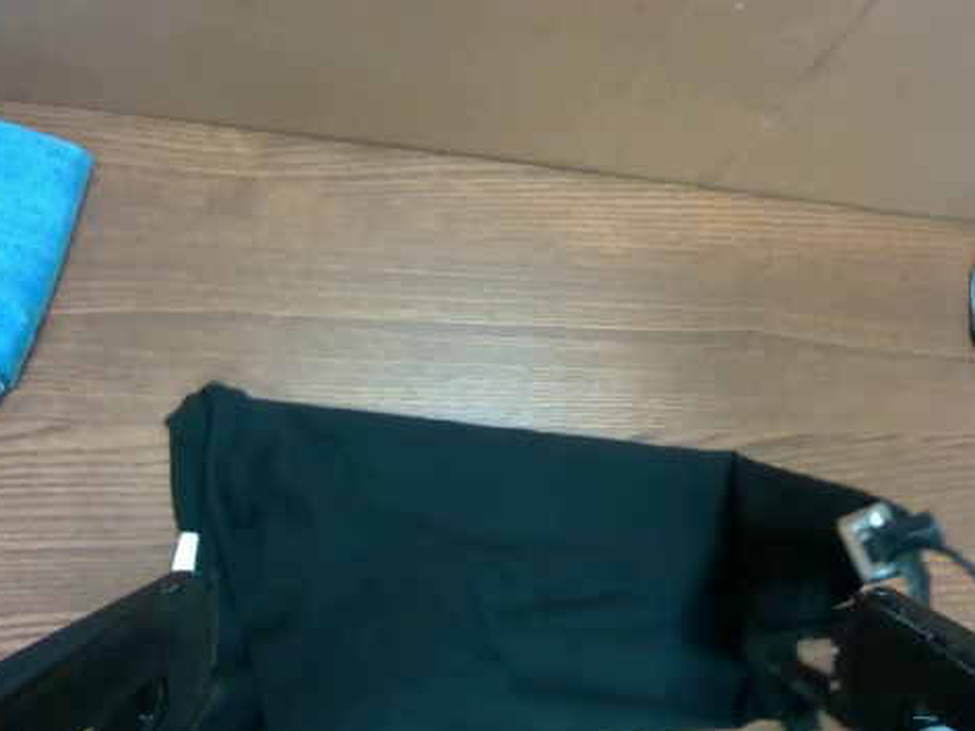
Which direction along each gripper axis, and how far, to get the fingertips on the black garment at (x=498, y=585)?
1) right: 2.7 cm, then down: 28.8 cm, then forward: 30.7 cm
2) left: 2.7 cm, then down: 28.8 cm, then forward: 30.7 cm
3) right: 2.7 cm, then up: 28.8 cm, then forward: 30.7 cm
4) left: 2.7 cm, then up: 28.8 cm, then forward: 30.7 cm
2) left: 2.7 cm, then down: 28.8 cm, then forward: 30.7 cm
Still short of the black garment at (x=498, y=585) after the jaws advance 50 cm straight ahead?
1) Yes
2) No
2) No
